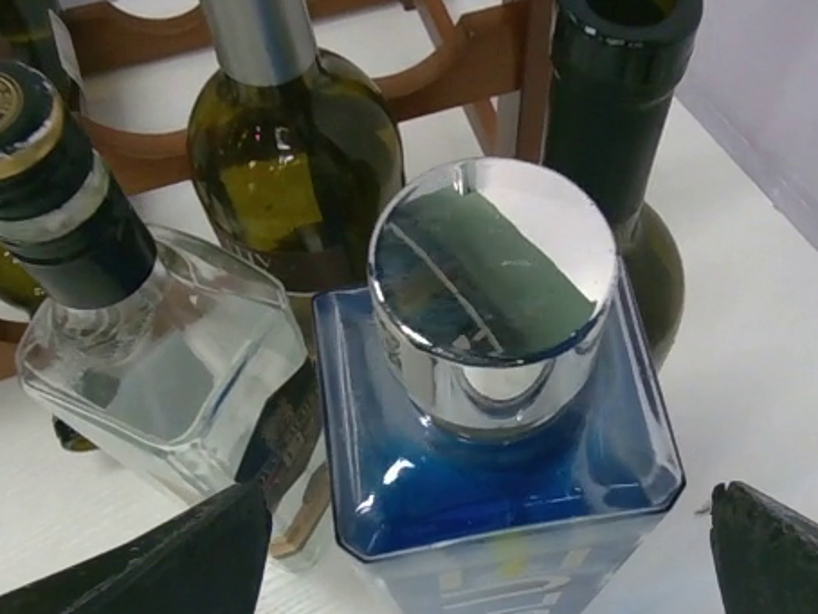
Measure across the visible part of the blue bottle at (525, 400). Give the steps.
True span: about 5.8 cm
Opposite edges: (329, 457), (651, 365)
Apparent span = sqrt((651 - 329)^2 + (457 - 365)^2) = 335 px
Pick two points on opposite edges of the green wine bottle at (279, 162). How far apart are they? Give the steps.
True span: about 7.0 cm
Opposite edges: (191, 162), (402, 162)
Apparent span = 402 - 191 = 211 px
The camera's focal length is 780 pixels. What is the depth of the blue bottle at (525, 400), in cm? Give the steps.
Depth = focal length * true span / apparent span = 780 * 5.8 / 335 = 13.5 cm
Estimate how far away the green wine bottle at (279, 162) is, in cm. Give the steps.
Depth = focal length * true span / apparent span = 780 * 7.0 / 211 = 25.9 cm
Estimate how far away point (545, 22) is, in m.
0.335
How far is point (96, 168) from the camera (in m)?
0.166
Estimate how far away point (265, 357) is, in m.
0.238
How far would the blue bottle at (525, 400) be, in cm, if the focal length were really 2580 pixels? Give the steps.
Depth = focal length * true span / apparent span = 2580 * 5.8 / 335 = 44.7 cm
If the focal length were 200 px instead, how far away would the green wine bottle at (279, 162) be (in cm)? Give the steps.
Depth = focal length * true span / apparent span = 200 * 7.0 / 211 = 6.6 cm
